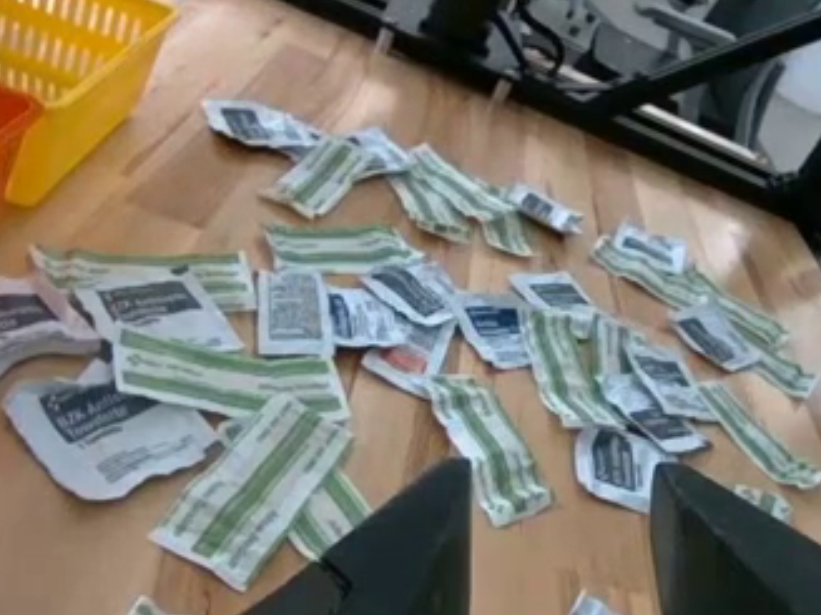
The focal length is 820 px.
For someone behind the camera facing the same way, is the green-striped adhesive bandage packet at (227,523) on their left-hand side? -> Yes.
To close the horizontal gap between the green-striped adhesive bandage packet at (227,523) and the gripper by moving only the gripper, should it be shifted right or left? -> Left.
